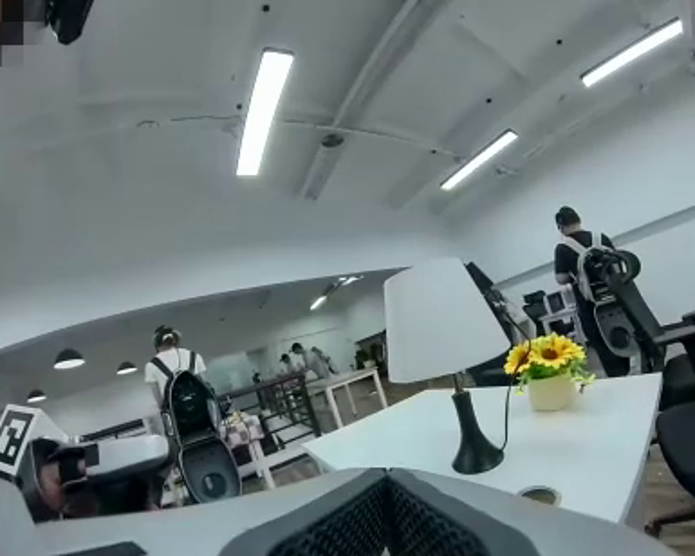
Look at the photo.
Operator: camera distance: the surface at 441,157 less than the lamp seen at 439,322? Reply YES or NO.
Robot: NO
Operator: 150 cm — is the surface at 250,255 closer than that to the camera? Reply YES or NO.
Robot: NO
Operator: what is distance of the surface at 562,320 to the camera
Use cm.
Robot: 305.7 cm
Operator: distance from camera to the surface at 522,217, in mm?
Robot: 3928 mm
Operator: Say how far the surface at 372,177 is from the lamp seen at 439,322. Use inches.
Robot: 168.1 in
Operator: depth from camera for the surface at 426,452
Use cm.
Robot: 51.1 cm
